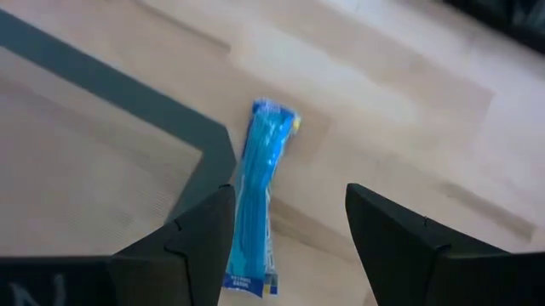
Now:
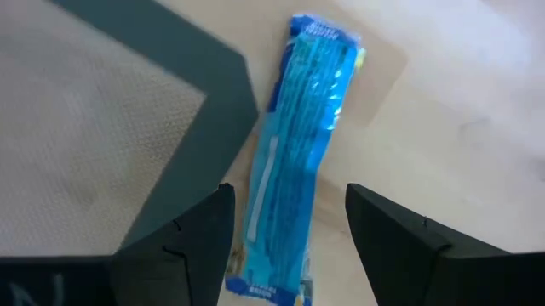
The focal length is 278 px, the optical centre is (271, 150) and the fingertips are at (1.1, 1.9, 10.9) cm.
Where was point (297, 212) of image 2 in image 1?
[256, 216]
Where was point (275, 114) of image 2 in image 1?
[244, 159]
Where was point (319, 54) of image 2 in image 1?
[269, 121]
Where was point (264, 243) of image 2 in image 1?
[239, 240]
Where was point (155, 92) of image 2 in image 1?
[171, 151]
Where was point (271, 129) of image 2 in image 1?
[242, 168]
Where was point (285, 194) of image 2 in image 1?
[249, 206]
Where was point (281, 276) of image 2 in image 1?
[252, 266]
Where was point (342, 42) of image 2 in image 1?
[281, 113]
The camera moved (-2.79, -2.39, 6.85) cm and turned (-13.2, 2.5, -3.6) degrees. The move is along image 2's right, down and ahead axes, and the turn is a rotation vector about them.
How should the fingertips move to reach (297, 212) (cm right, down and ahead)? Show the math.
In image 1: (256, 216)
Lens distortion: small
Corrected for the turn = (256, 216) rotated by (13.2, -2.5, 3.6) degrees = (242, 149)
Parallax in y = 149 - 212 = -63 px
Pixels from centre = 149 - 150 = -1 px
Depth = (focal length * move down - pixels from centre * move ahead) / parallax = (278 * (-2.39) - (-1) * 6.85) / (-63) = (-664.42 - (-6.85)) / (-63) = -657.57 / (-63) = 10.4 cm
Right of the camera = (x - centre x) * depth / focal length = (297 - 271) * 10.4 / 278 = 1.0 cm
Down from the camera = (y - centre y) * depth / focal length = (212 - 150) * 10.4 / 278 = 2.3 cm
From the fingertips = (right, down, depth) - fingertips = (1.0, 2.3, 10.4) - (1.1, 1.9, 10.9) = (-0.1, 0.4, -0.5) cm
Would the fingertips close on that exact spot? yes
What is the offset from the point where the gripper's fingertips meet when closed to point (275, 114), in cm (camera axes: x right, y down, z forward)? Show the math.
In image 1: (244, 159)
Lens distortion: small
Corrected for the turn = (244, 159) rotated by (13.2, -2.5, 3.6) degrees = (233, 92)
Parallax in x = 233 - 275 = -42 px
Pixels from centre = 233 - 271 = -38 px
Depth = (focal length * move right - pixels from centre * move ahead) / parallax = (278 * (-2.79) - (-38) * 6.85) / (-42) = (-775.62 - (-260.3)) / (-42) = -515.32 / (-42) = 12.3 cm
Right of the camera = (x - centre x) * depth / focal length = (275 - 271) * 12.3 / 278 = 0.2 cm
Down from the camera = (y - centre y) * depth / focal length = (114 - 150) * 12.3 / 278 = -1.6 cm
From the fingertips = (right, down, depth) - fingertips = (0.2, -1.6, 12.3) - (1.1, 1.9, 10.9) = (-0.9, -3.5, 1.4) cm
Would the fingertips close on that exact spot? no
